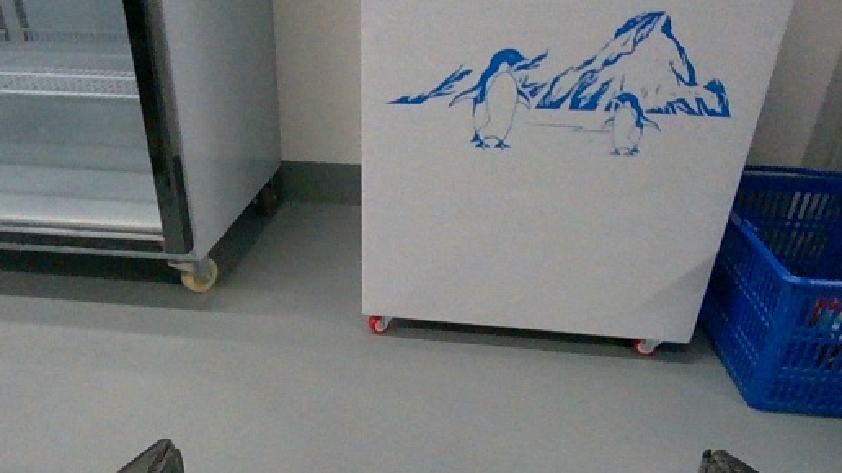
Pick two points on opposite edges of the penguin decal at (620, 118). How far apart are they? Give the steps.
True size: about 5.8 cm
Edge pixels: (610, 104), (638, 143)
Size in the image = sqrt((638 - 610)^2 + (143 - 104)^2) = 48 px
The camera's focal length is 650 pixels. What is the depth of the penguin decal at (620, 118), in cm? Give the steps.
Distance from the camera = focal length * true size / size in the image = 650 * 5.8 / 48 = 78.5 cm
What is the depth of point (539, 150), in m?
0.819
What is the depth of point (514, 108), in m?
0.798
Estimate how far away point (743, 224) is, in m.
0.870
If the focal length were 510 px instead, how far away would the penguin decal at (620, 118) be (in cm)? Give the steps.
Distance from the camera = focal length * true size / size in the image = 510 * 5.8 / 48 = 61.6 cm
